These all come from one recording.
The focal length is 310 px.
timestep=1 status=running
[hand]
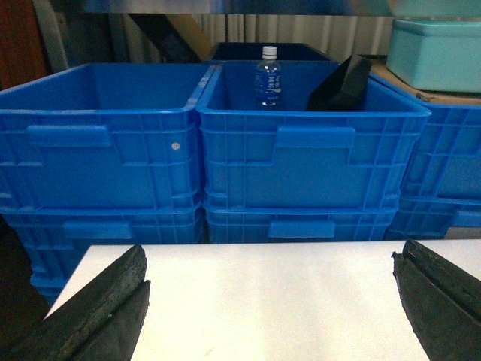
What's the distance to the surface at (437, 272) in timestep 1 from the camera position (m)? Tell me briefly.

I'd estimate 0.083 m.

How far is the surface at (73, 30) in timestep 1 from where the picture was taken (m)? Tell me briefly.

Around 0.800 m.

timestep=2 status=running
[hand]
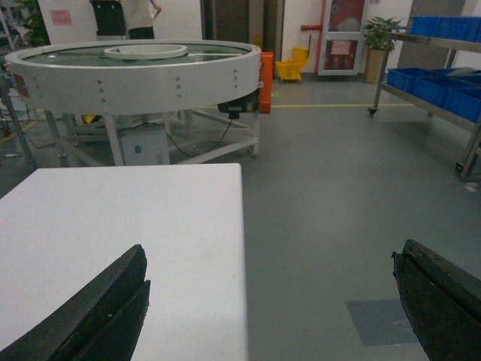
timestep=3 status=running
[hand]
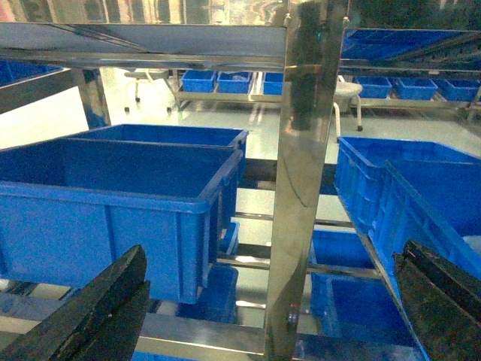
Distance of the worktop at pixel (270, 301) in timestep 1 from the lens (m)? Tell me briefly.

The worktop at pixel (270, 301) in timestep 1 sits about 0.389 m away.

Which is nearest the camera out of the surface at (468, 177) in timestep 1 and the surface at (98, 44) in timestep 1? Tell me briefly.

The surface at (468, 177) in timestep 1 is closer.

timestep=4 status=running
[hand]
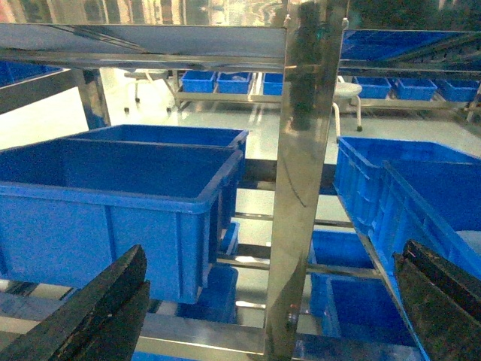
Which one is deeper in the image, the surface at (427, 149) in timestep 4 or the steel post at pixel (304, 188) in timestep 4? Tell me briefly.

It would be the surface at (427, 149) in timestep 4.

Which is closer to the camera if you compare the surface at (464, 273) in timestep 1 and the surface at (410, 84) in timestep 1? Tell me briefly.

The surface at (464, 273) in timestep 1 sits closer.

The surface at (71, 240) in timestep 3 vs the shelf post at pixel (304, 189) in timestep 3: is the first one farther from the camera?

yes

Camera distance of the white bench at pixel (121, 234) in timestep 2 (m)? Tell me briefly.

That's 0.508 m.

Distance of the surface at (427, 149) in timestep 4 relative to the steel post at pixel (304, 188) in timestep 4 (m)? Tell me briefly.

Close to 0.926 m.

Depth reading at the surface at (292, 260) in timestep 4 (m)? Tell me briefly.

It's roughly 0.304 m from the lens.

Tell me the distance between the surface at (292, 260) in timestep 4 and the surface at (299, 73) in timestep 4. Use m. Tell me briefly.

~0.177 m

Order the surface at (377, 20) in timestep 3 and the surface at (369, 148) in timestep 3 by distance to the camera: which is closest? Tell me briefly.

The surface at (377, 20) in timestep 3 is closer to the camera.

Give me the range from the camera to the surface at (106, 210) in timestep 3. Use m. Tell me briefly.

That's 0.409 m.

